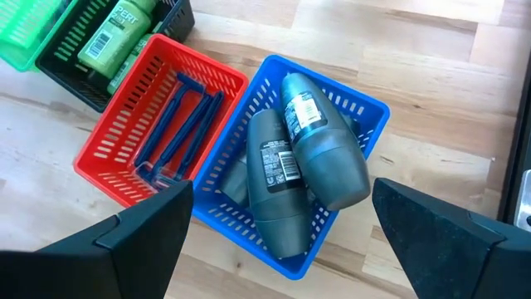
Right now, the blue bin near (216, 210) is 6in from the gripper tips.
